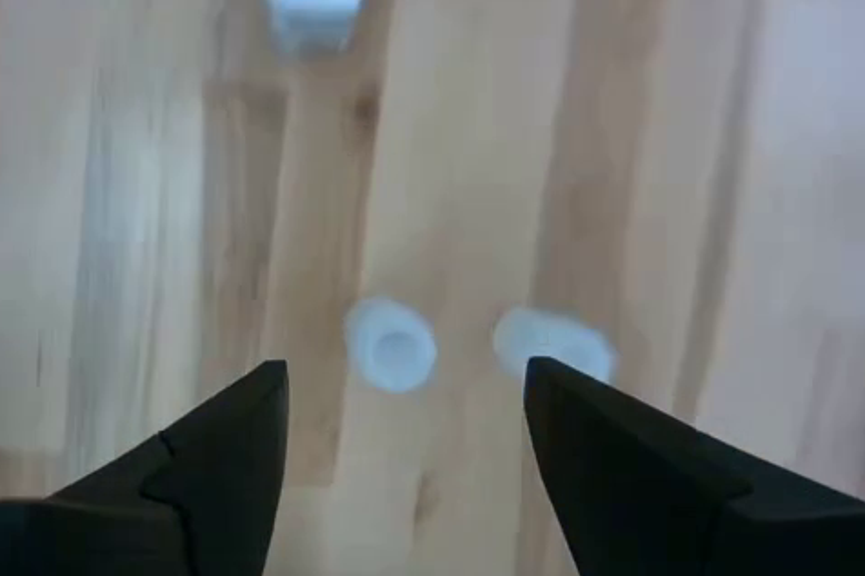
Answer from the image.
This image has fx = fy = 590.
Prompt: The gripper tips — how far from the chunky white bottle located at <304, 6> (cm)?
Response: Approximately 16.3 cm.

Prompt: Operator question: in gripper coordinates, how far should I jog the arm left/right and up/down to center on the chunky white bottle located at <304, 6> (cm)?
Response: 2.8 cm to the left, 7.8 cm up.

